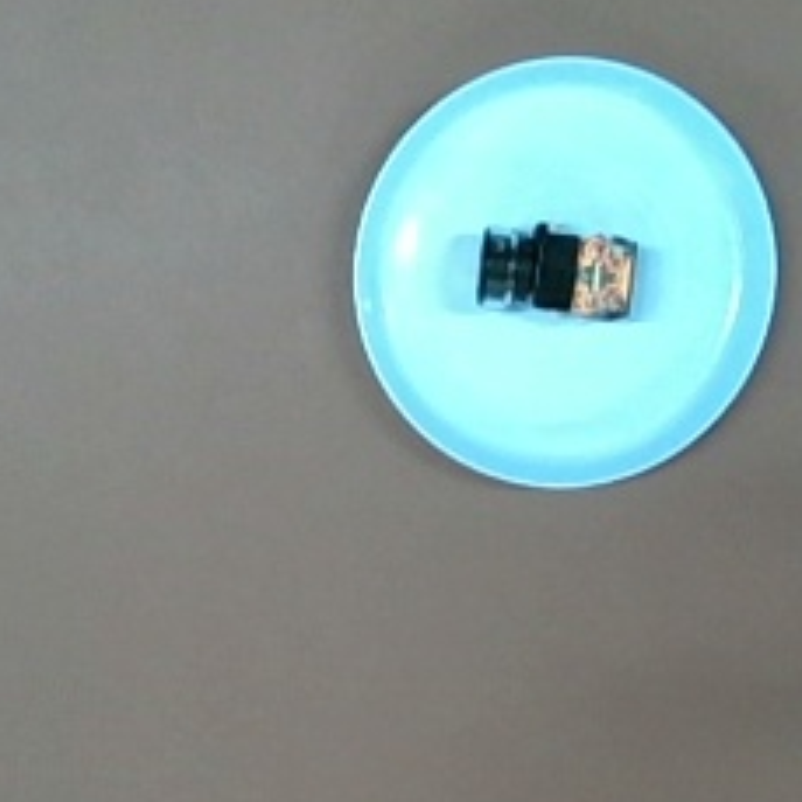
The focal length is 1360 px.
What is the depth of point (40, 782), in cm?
67.9
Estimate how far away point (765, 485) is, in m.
0.630
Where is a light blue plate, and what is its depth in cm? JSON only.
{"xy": [544, 397], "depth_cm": 62.1}
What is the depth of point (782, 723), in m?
0.653
